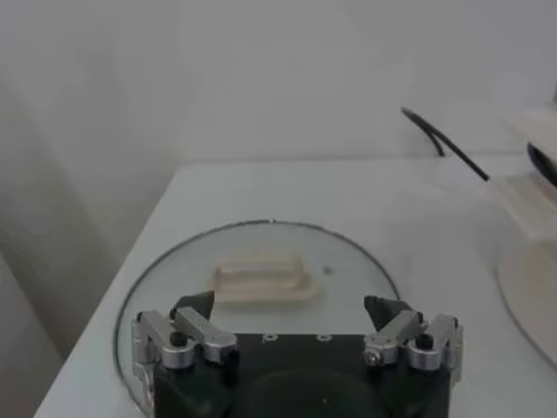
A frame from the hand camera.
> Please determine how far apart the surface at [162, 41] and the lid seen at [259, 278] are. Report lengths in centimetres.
approximately 39.9 cm
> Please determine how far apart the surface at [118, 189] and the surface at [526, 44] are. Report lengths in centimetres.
approximately 69.9 cm
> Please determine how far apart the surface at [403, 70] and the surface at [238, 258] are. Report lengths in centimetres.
approximately 40.0 cm
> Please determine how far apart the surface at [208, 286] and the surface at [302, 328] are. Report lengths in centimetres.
approximately 9.8 cm
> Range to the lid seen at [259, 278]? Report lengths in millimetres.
approximately 358 mm
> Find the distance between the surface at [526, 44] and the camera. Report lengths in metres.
approximately 0.541 m
